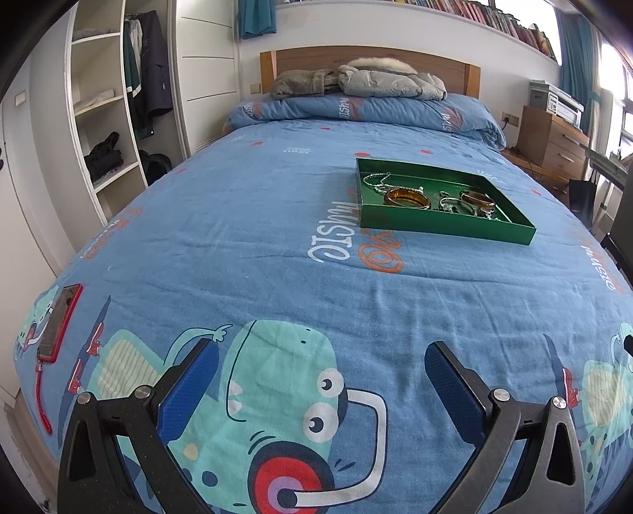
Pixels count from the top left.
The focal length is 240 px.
| the surface at (340, 234) depth (from camera) | 0.309 m |
| the surface at (157, 267) to the surface at (423, 98) dist | 1.357 m |
| the surface at (453, 279) depth from viewpoint | 0.245 m |
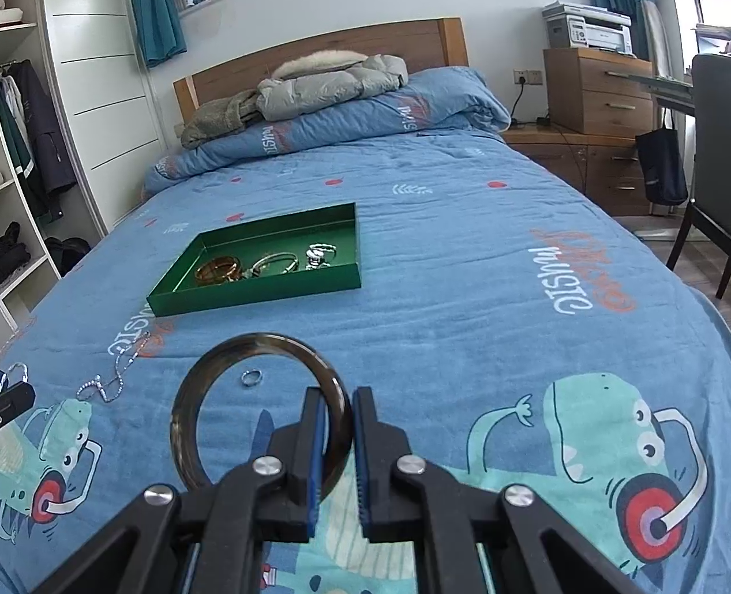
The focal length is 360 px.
| the surface at (551, 346) depth (from camera) | 0.293 m |
| the surface at (551, 346) to the surface at (288, 72) dist | 1.482 m |
| the surface at (623, 158) depth from viewpoint | 1.294 m |
